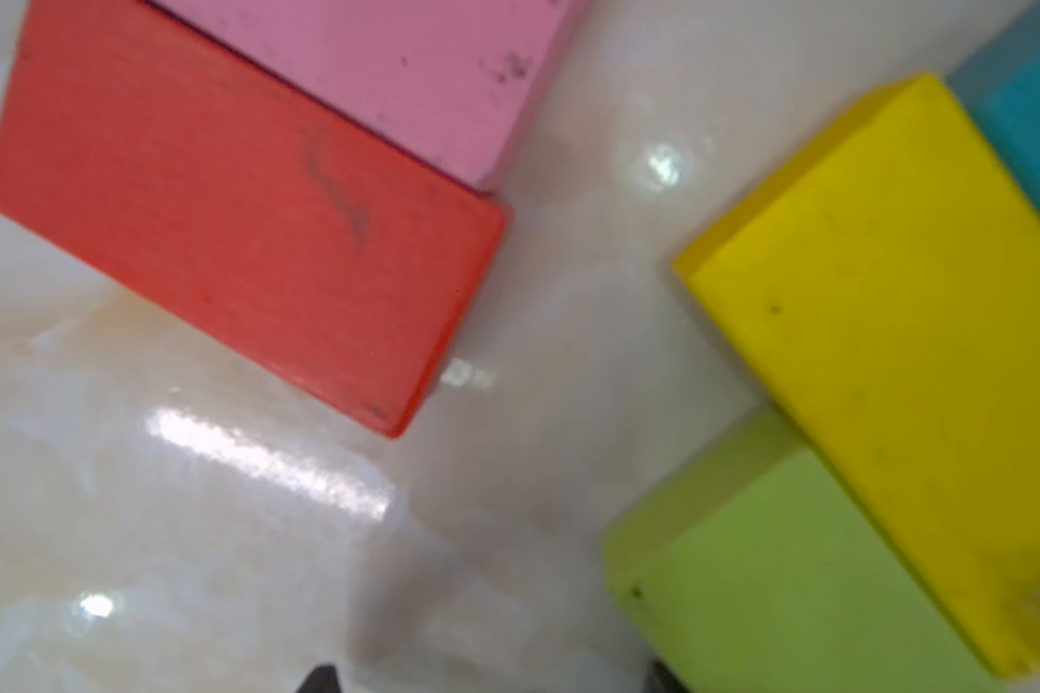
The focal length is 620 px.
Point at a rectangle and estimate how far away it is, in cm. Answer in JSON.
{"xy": [167, 161], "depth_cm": 7.2}
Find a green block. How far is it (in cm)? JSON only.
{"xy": [756, 576], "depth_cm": 7.4}
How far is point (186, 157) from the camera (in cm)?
7.2
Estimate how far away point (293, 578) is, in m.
0.101
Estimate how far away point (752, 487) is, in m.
0.073
